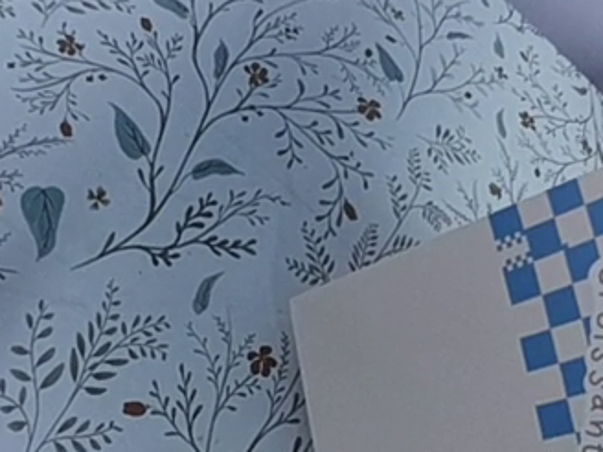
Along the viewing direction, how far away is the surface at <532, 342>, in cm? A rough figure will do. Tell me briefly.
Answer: Looks like 17 centimetres.
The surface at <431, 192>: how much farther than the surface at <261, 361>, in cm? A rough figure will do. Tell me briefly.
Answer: 10 centimetres more distance.
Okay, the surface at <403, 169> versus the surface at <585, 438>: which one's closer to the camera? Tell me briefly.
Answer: Going with the surface at <585, 438>.
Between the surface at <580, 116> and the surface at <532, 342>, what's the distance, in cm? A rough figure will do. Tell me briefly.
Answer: Close to 41 centimetres.
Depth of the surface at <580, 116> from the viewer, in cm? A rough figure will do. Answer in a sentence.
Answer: It's about 52 centimetres away.
